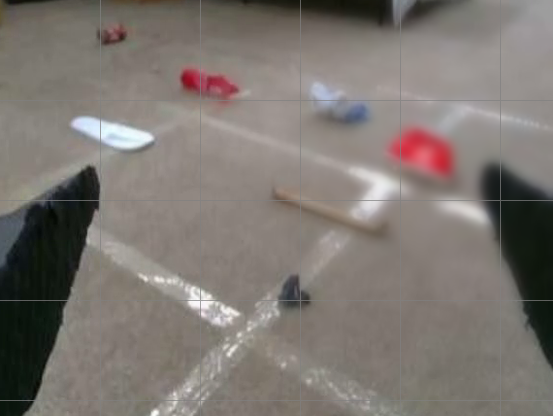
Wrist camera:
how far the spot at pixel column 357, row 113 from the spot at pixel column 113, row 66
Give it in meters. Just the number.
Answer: 0.97
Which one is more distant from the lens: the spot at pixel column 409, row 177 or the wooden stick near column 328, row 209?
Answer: spot at pixel column 409, row 177
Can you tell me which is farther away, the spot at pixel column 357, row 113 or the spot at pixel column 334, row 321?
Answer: spot at pixel column 357, row 113
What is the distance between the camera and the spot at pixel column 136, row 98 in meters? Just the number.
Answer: 1.51
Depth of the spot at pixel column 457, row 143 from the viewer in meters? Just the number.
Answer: 1.30
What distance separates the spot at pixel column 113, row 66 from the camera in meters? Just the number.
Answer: 1.79
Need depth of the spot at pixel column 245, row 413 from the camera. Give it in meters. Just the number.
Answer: 0.58
